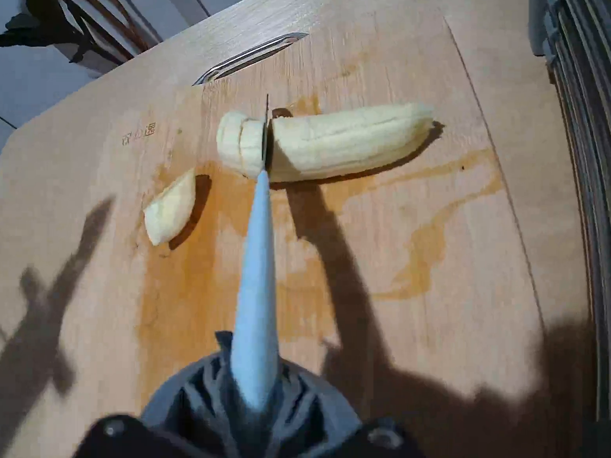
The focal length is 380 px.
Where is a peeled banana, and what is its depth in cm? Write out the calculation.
Location: (165, 217)
Endpoints: (146, 232), (195, 191)
Apparent span = √((195 − 146)² + (232 − 191)²) = 64 px
Real span ≈ 3.6 cm
Distance = focal length × real span / apparent span = 380 × 3.6 / 64 = 21.4 cm
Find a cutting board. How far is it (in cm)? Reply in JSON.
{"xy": [409, 303], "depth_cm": 14.7}
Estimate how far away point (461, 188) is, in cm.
15.4
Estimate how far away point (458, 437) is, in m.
0.12
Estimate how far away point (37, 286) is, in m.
0.31
